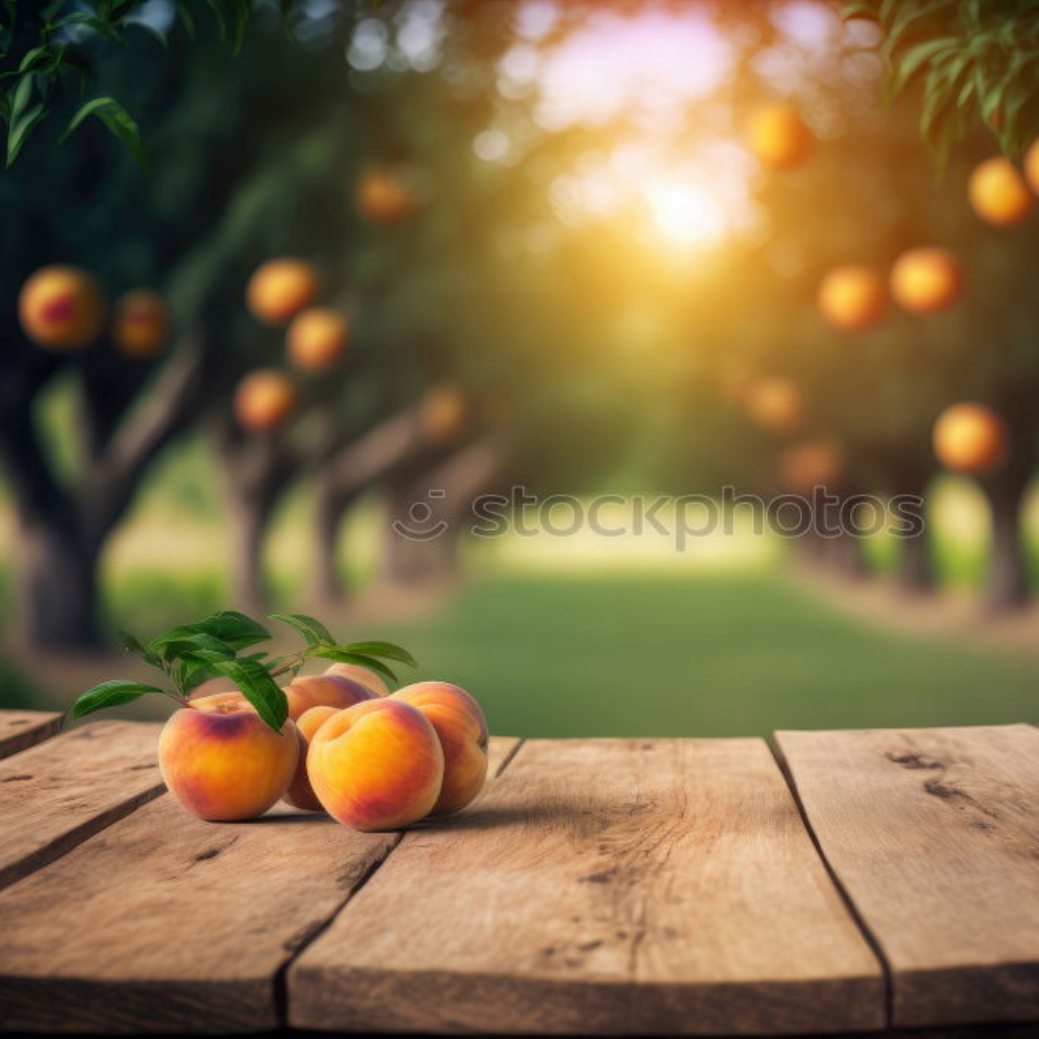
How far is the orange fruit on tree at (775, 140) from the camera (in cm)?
573.0
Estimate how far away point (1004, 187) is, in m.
4.840
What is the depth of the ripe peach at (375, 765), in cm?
195.5
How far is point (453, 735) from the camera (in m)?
2.088
